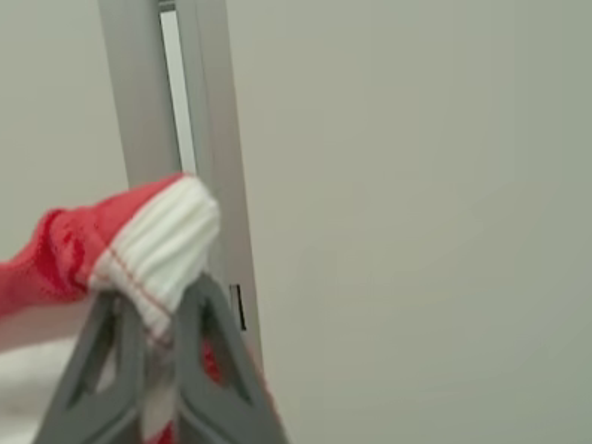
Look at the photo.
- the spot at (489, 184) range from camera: 40.0 cm
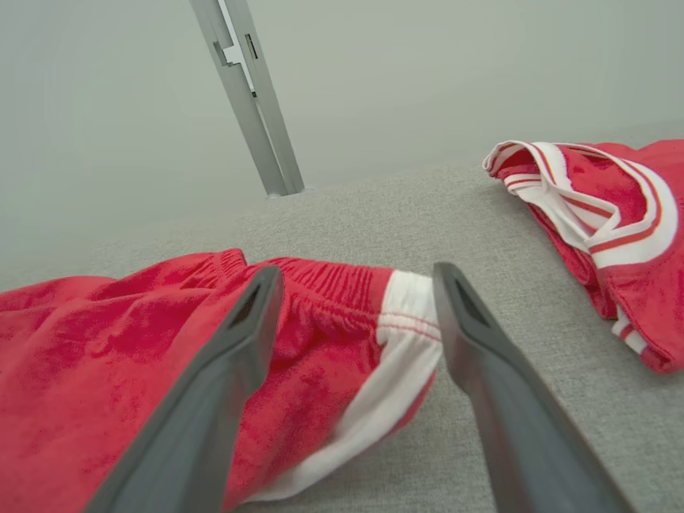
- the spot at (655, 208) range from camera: 19.4 cm
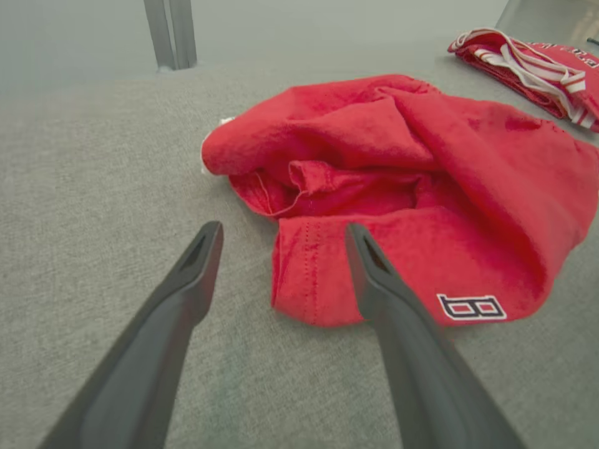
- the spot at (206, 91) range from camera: 27.9 cm
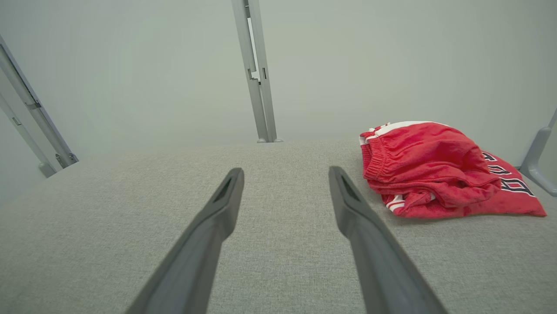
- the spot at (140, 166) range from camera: 49.4 cm
